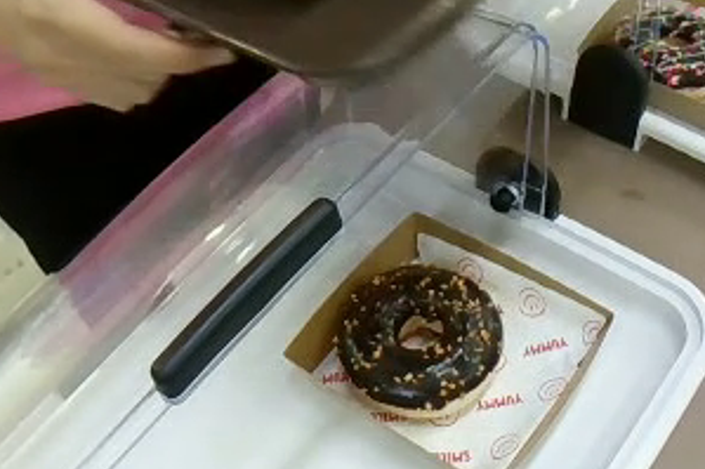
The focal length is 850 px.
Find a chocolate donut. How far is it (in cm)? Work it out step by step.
Location: (420, 328)
Edge pixels: (338, 341), (501, 341)
Size in pixels = 501 - 338 = 163 px
Physical size: about 9.1 cm
Depth = focal length * physical size / size in pixels = 850 * 9.1 / 163 = 47.5 cm
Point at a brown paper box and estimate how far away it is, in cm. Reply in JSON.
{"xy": [687, 109], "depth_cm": 56.2}
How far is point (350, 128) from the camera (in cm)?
35.0
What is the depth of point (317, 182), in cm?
33.2
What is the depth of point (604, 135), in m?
0.584
